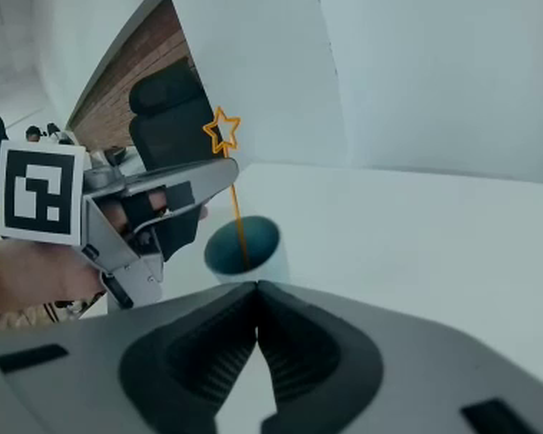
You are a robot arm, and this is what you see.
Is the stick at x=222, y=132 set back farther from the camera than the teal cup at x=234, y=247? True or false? true
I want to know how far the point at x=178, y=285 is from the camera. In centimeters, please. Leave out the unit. 34.0
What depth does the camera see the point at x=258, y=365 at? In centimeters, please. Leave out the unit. 22.9
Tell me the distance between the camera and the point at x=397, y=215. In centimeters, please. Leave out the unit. 33.6
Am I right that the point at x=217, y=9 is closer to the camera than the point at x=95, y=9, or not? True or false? true
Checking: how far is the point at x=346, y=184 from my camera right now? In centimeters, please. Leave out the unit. 43.2
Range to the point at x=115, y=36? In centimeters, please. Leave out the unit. 64.0
